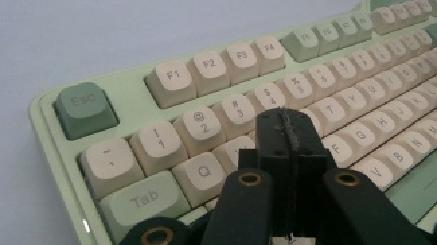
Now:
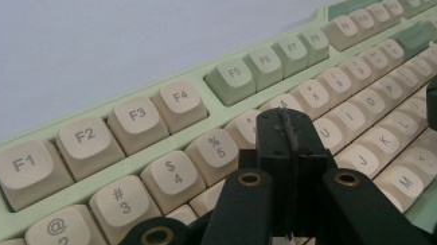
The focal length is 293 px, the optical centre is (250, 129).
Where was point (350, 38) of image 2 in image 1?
[389, 25]
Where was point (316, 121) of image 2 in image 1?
[366, 80]
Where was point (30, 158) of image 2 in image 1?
[176, 73]
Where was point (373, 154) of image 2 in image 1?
[408, 108]
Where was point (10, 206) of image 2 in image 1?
[159, 106]
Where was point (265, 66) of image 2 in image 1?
[327, 36]
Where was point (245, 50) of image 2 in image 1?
[311, 23]
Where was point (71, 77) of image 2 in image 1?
[165, 37]
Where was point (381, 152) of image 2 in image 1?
[414, 108]
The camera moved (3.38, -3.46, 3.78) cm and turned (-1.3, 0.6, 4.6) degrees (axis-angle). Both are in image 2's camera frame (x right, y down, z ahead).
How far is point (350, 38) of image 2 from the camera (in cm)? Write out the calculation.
Match in image 1: (389, 25)
Lens distortion: small
With the camera's turn undone = (389, 25) rotated by (1.3, -0.6, -4.6) degrees = (377, 7)
Disparity in y = 7 - 38 = -31 px
Pixels from centre = 7 - 129 = -122 px
Depth = (focal length × move down - pixels from centre × move ahead) / disparity = (293 × (-3.46) - (-122) × 3.78) / (-31) = (-1013.78 - (-461.16)) / (-31) = -552.62 / (-31) = 17.8 cm
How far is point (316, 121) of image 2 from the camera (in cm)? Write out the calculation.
Match in image 1: (366, 80)
Lens distortion: small
With the camera's turn undone = (366, 80) rotated by (1.3, -0.6, -4.6) degrees = (358, 64)
Disparity in y = 64 - 121 = -57 px
Pixels from centre = 64 - 129 = -65 px
Depth = (focal length × move down - pixels from centre × move ahead) / disparity = (293 × (-3.46) - (-65) × 3.78) / (-57) = (-1013.78 - (-245.7)) / (-57) = -768.08 / (-57) = 13.5 cm
